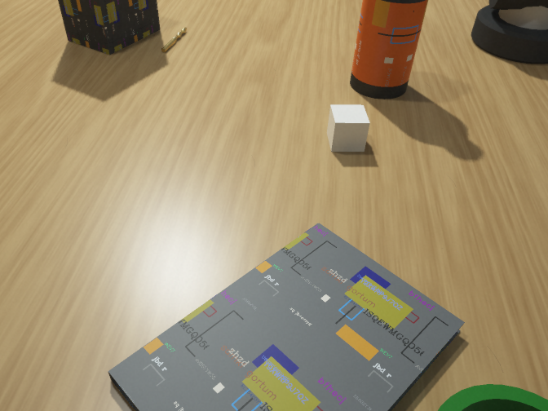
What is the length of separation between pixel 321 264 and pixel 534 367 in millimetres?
145

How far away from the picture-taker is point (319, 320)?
1.022 ft

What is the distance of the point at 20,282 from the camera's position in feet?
1.105

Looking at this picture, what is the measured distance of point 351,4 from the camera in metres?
0.758

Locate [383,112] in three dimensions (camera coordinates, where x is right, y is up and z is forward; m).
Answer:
(0.116, 0.098, 0.523)

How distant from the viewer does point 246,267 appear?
35.6 centimetres

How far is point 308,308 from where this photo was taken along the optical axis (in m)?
0.318

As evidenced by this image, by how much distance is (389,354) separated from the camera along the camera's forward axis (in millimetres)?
296

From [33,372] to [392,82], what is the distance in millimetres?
429

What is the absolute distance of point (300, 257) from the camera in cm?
35.1

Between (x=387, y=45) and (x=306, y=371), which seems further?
(x=387, y=45)

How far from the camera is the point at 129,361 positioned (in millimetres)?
285

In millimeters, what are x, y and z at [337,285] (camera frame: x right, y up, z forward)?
(43, -54, 333)

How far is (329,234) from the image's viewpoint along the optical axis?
370mm

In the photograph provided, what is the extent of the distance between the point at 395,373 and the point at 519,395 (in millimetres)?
64

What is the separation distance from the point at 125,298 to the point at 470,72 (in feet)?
1.593

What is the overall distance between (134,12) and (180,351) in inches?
18.44

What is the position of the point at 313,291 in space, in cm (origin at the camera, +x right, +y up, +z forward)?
(2.6, -5.7, 32.9)
